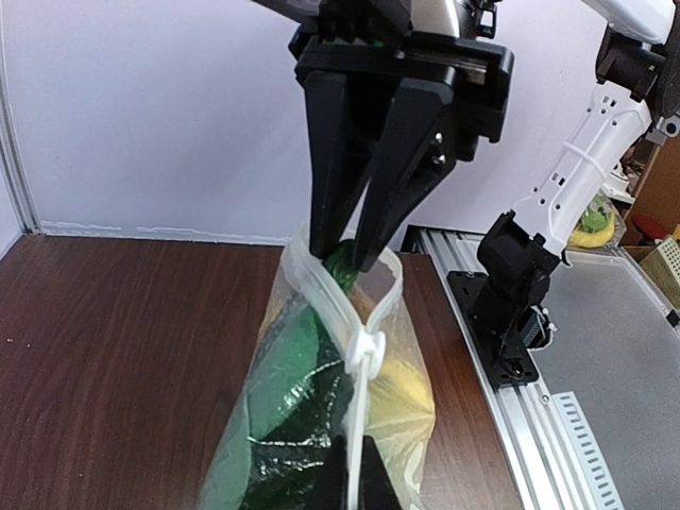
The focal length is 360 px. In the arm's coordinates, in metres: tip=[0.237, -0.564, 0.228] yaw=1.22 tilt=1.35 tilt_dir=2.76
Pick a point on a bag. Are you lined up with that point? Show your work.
Bag: pixel (336, 332)
Going straight down, the gripper lands at: (353, 451)
Gap right in the picture: about -0.008 m
Gap up in the picture: about 0.042 m
Picture right, in the arm's axes = (cos(yaw), sin(yaw)) = (cos(1.22), sin(1.22)) = (0.344, 0.939)
Picture up, in the arm's axes = (-sin(yaw), cos(yaw)) = (-0.939, 0.344)
Move = gap right * picture right + gap up * picture up = -0.008 * (0.344, 0.939) + 0.042 * (-0.939, 0.344) = (-0.042, 0.007) m
Goal = tip + move = (0.237, -0.564) + (-0.042, 0.007) = (0.195, -0.557) m
Distance to move = sqrt((-0.042)^2 + 0.007^2) = 0.043 m
Lined up (within 0.02 m)? 0.043 >= 0.02, so no
